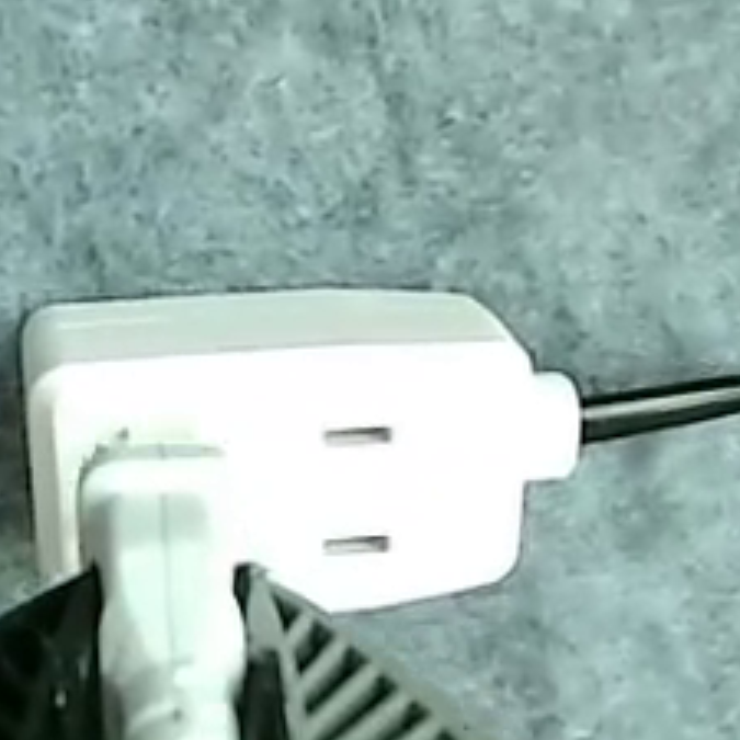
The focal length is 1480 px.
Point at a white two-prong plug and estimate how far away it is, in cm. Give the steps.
Location: (162, 692)
Endpoints: (103, 692), (240, 677)
Size in the image = sqrt((240 - 103)^2 + (692 - 677)^2) = 138 px
Real size ≈ 1.2 cm
Distance from the camera = focal length * real size / size in the image = 1480 * 1.2 / 138 = 12.9 cm
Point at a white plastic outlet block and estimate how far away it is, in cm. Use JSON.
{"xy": [284, 412], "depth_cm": 13.8}
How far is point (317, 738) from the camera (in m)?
0.107
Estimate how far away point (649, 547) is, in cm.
17.5
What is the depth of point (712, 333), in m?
0.164
